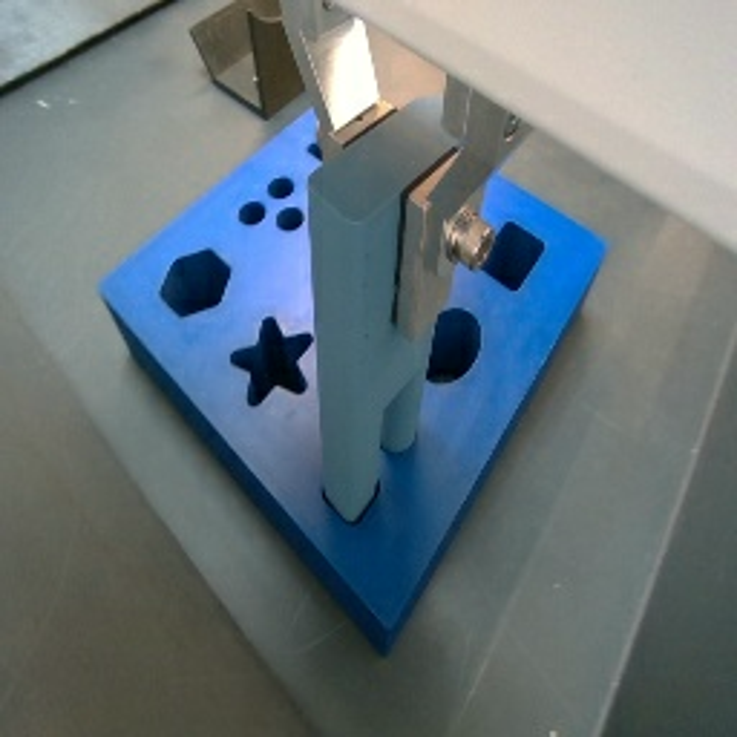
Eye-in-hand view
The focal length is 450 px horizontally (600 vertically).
Measured in 3D, the distance from the point at 364,70 to the point at 631,378 is 26 cm.
Measured in 3D, the distance from the point at 447,640 to the point at 179,675 is 13 cm.
Measured in 3D, the distance from the point at 450,675 to the point at 119,528 is 18 cm.
